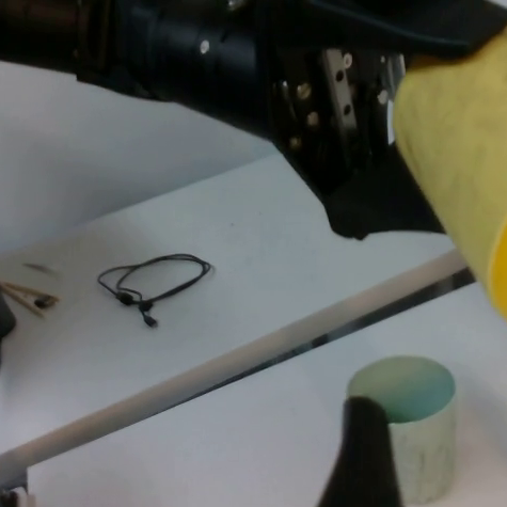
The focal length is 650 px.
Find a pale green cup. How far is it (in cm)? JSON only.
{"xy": [413, 389], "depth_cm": 49.3}
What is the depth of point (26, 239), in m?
1.246
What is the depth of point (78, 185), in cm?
122.5
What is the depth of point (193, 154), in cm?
127.1
